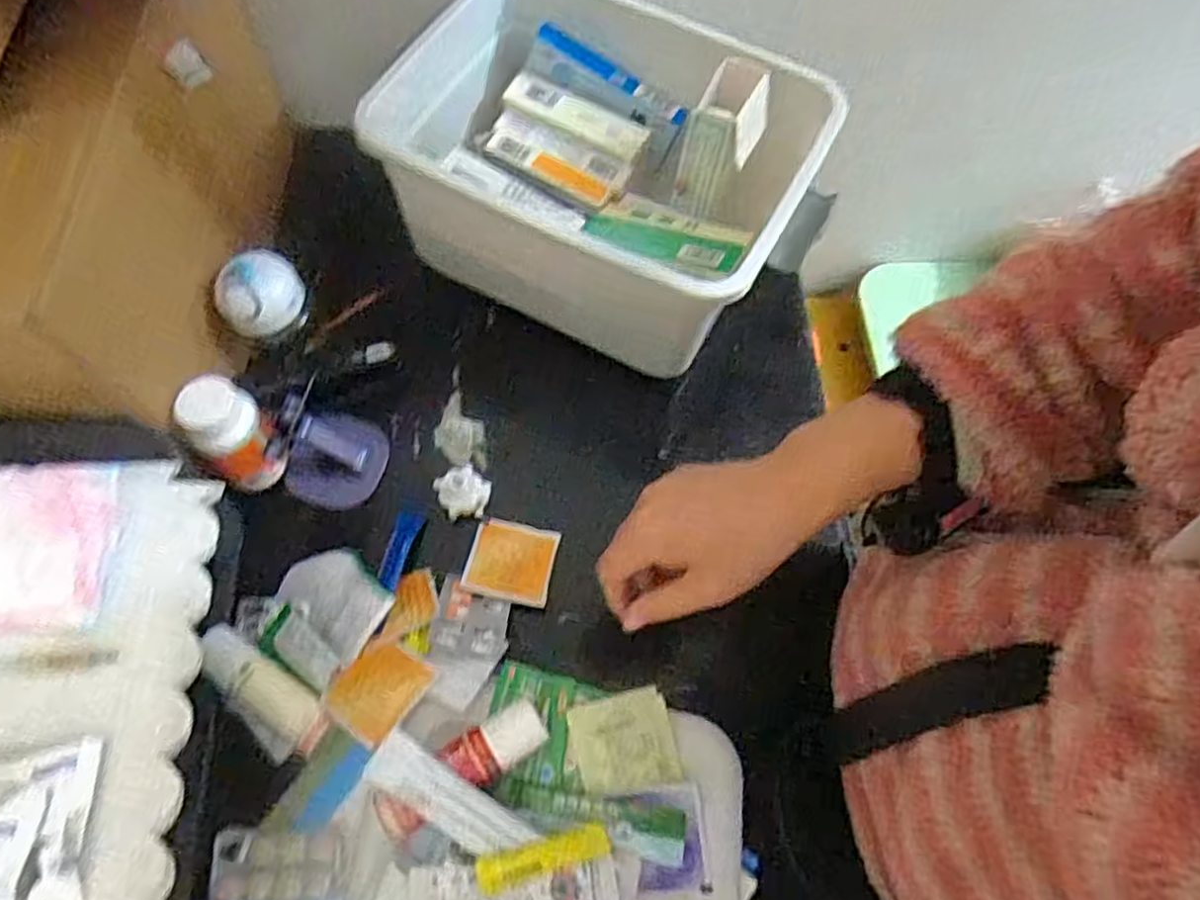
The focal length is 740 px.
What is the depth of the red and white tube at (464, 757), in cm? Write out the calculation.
Edges: (381, 823), (539, 713)
Actual size ≈ 12.4 cm
Apparent size = √((539 − 381)² + (823 − 713)²) = 193 px
Depth = focal length × actual size ÷ apparent size = 740 × 12.4 ÷ 193 = 47.5 cm
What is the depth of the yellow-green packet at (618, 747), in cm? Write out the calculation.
Edges: (566, 758), (674, 732)
Actual size ≈ 7.6 cm
Apparent size = √((674 − 566)² + (758 − 732)²) = 111 px
Depth = focal length × actual size ÷ apparent size = 740 × 7.6 ÷ 111 = 50.7 cm
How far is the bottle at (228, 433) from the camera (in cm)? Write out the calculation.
Edges: (183, 385), (279, 481)
Actual size ≈ 10.5 cm
Apparent size = √((279 − 183)² + (481 − 385)²) = 136 px
Depth = focal length × actual size ÷ apparent size = 740 × 10.5 ÷ 136 = 57.1 cm
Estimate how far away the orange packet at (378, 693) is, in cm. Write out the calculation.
Edges: (411, 651), (345, 731)
Actual size ≈ 7.3 cm
Apparent size = √((411 − 345)² + (731 − 651)²) = 104 px
Depth = focal length × actual size ÷ apparent size = 740 × 7.3 ÷ 104 = 51.9 cm
